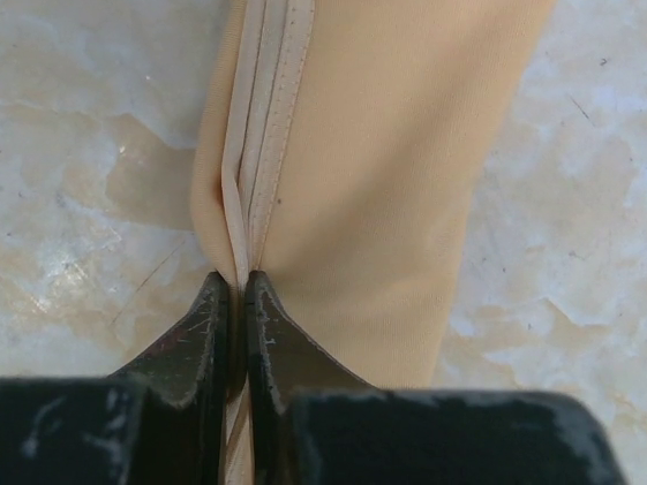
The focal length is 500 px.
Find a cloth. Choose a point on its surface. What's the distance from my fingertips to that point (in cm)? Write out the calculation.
Where the fingertips would meet: at (240, 280), depth ~ 14.9 cm
Cloth: at (384, 24), depth ~ 14.1 cm
Ahead = object depth - fingertip depth = 14.1 - 14.9 = -0.8 cm
Right of the fingertips ~ 4.1 cm
Down from the fingertips ~ -7.4 cm
Straight-line distance = sqrt(ahead**2 + right**2 + down**2) = sqrt((-0.8)**2 + 4.1**2 + (-7.4)**2) = 8.5 cm
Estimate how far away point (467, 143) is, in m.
0.15
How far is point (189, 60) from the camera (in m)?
0.14
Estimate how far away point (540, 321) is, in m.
0.17
